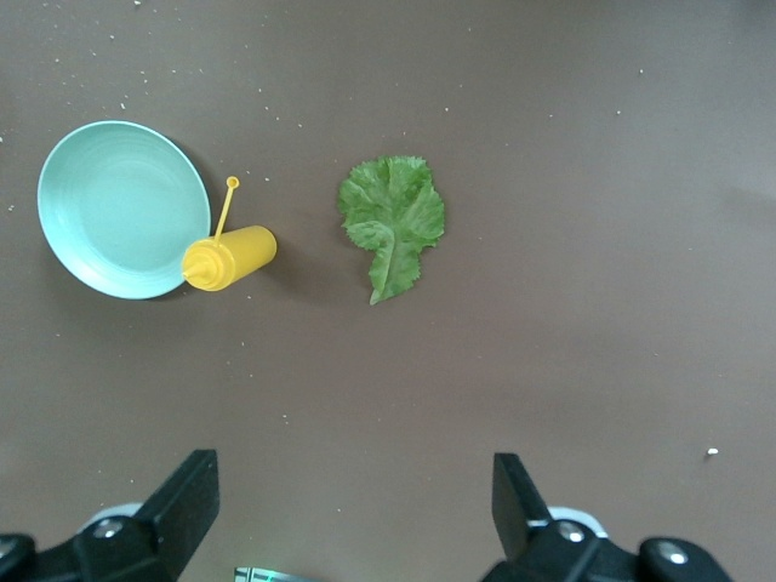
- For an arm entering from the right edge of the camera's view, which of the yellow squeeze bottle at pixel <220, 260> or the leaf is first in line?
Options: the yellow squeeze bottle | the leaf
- the leaf
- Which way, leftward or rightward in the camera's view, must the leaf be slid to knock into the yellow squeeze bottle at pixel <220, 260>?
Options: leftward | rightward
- leftward
